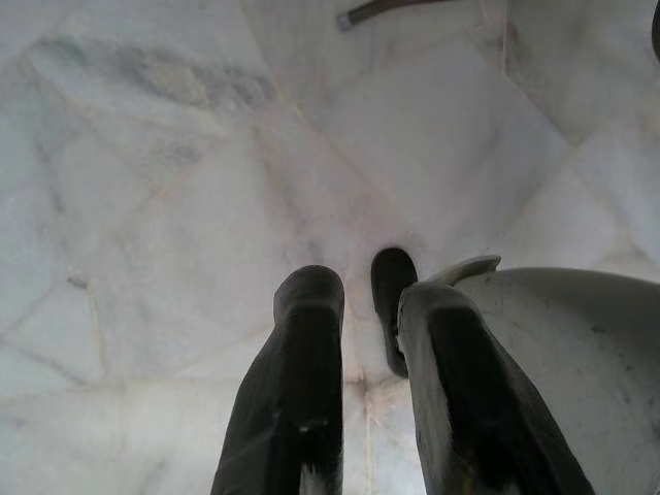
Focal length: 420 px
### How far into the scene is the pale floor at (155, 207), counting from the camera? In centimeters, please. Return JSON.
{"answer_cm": 67.0}

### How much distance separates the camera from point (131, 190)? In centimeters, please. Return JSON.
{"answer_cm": 67.0}

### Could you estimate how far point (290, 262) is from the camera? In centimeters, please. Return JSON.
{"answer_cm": 67.1}

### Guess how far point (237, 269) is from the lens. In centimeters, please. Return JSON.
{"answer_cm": 67.0}

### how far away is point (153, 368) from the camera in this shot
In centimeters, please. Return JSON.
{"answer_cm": 66.7}

